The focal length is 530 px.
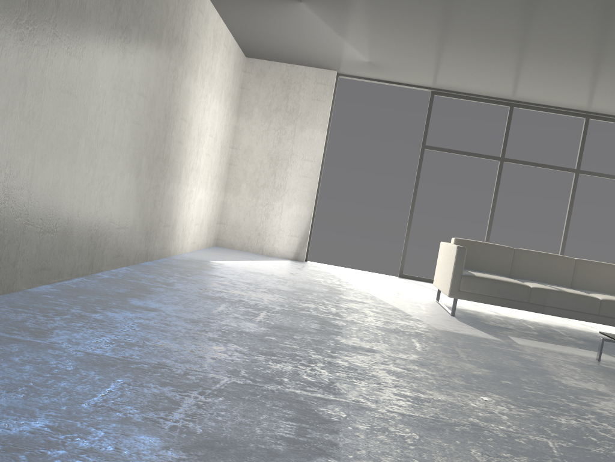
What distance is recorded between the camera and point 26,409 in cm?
149

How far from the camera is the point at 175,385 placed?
1858 mm

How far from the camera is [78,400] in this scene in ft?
5.24

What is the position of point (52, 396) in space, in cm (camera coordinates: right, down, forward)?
(-77, 50, 160)

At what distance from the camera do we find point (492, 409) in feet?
7.15

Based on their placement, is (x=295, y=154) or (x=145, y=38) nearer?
(x=145, y=38)

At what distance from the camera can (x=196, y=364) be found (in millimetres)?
2120

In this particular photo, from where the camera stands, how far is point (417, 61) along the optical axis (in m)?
5.91

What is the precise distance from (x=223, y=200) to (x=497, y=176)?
3584mm

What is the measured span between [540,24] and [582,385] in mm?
2989

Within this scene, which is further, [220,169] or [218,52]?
[220,169]

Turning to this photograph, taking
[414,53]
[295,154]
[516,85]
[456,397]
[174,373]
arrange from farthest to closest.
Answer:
[295,154], [516,85], [414,53], [456,397], [174,373]

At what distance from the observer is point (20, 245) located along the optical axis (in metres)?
2.76

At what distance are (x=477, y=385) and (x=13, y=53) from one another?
2.65 metres

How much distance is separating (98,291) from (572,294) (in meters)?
3.65

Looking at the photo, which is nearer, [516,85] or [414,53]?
[414,53]

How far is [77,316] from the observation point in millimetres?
2519

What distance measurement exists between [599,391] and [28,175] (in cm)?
316

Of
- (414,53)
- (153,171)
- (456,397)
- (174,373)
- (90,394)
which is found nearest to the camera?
(90,394)

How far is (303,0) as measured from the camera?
4.73 meters

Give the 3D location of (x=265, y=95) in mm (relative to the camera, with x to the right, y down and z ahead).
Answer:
(-551, -1756, 6936)

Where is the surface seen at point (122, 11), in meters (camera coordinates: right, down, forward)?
(-1.19, -1.41, 3.42)

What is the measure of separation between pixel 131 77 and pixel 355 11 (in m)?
2.17
